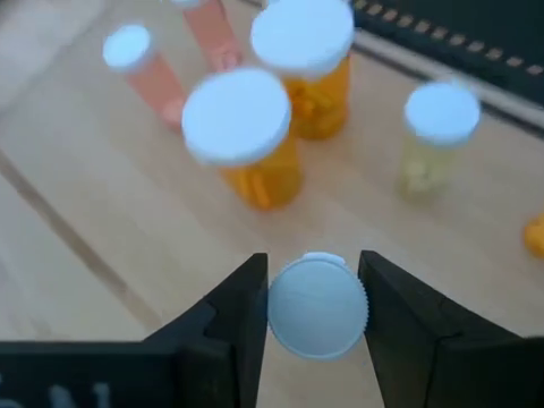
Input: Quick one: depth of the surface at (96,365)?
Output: Approximately 3.5 centimetres.
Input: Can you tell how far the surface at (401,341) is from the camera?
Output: Approximately 7.3 centimetres.
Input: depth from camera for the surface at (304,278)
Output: Approximately 9.1 centimetres.
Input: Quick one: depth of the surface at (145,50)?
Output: Approximately 18.1 centimetres.
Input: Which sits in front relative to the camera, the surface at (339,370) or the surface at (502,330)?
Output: The surface at (502,330).
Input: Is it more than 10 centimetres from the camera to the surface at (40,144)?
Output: Yes.
